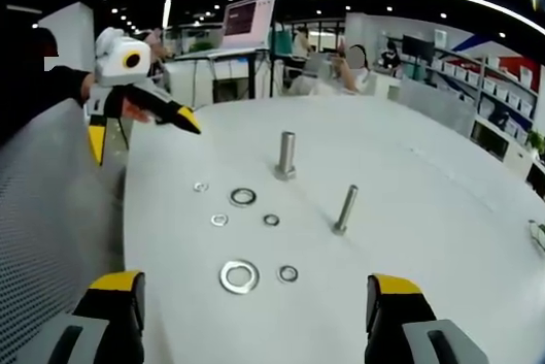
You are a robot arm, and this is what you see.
narrower than 7cm, the washer at <233, 264>? Answer: Yes.
What's the range from the camera to the washer at <233, 264>? Answer in cm. Answer: About 19.6cm.
